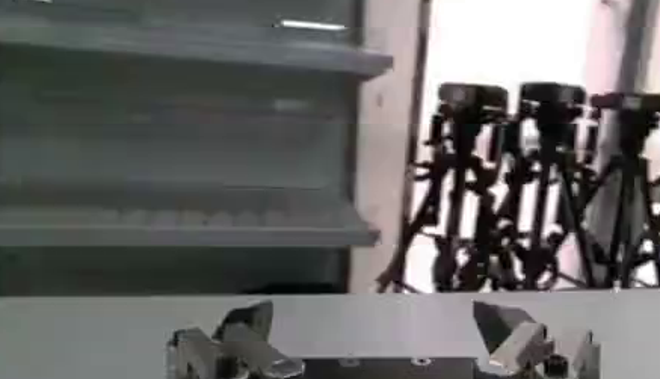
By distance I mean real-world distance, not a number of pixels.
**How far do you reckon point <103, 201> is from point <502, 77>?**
1.31 m

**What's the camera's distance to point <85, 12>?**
1.23 m

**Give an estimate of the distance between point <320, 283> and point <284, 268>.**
0.11 m

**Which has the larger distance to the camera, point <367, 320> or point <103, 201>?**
Point <103, 201>

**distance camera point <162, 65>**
1.25 m

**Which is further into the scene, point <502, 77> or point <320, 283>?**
Point <502, 77>

